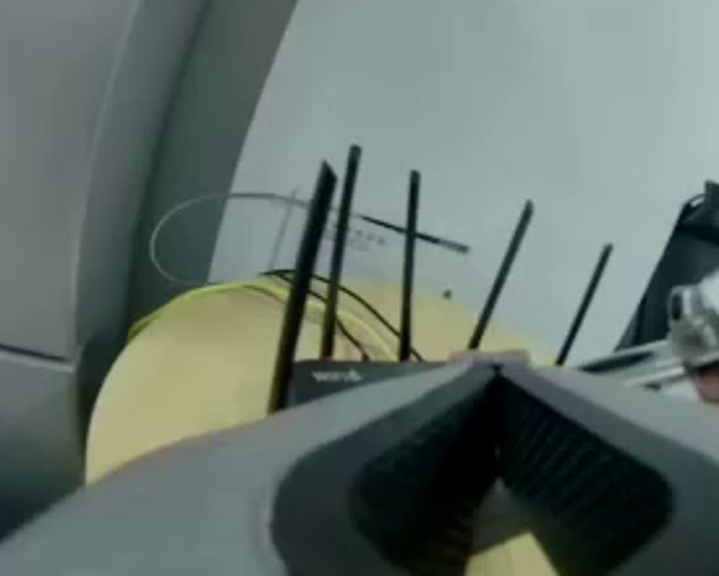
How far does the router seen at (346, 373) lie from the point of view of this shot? Approximately 347 mm.
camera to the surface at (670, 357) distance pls Approximately 172 mm.
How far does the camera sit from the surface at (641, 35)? Approximately 480 mm.
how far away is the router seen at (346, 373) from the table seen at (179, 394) Approximately 133 mm.
